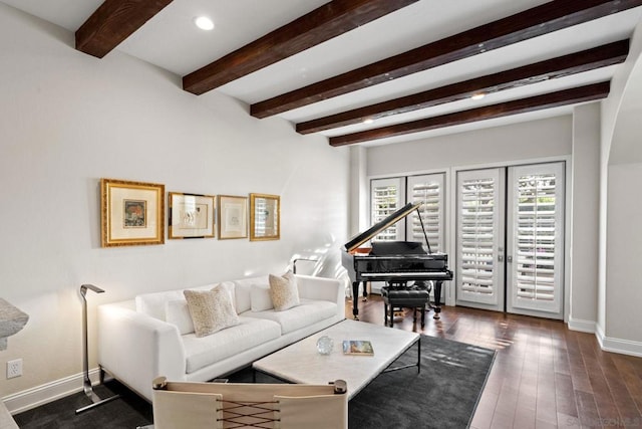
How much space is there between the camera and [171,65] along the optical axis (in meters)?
3.28

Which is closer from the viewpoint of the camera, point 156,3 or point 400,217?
point 156,3

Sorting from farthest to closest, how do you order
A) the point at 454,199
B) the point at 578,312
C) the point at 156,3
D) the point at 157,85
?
the point at 454,199 > the point at 578,312 > the point at 157,85 > the point at 156,3

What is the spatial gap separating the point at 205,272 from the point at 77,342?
1299 millimetres

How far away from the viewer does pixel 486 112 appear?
4.36 metres

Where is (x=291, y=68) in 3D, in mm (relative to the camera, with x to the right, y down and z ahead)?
(-302, -1483, 3344)

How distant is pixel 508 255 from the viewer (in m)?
5.13

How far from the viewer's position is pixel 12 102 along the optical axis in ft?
7.99

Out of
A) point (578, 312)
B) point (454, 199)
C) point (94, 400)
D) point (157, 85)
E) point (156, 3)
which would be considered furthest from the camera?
point (454, 199)

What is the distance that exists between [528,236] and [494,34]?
11.4 ft

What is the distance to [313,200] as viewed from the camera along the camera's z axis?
17.9 feet

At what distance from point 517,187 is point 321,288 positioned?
3443mm

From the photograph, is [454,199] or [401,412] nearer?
[401,412]

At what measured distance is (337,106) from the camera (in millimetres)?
4492

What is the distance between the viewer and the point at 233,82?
3.74 m

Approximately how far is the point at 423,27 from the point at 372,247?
10.7ft

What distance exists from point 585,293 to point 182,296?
4.93 meters

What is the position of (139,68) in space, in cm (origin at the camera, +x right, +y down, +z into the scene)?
(-175, -141, 317)

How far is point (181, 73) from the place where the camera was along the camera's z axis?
346 cm

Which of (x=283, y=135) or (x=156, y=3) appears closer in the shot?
(x=156, y=3)

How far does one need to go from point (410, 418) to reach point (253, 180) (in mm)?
3190

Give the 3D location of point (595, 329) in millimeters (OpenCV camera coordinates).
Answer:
(3517, 1466, 4203)

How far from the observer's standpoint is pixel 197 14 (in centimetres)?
249
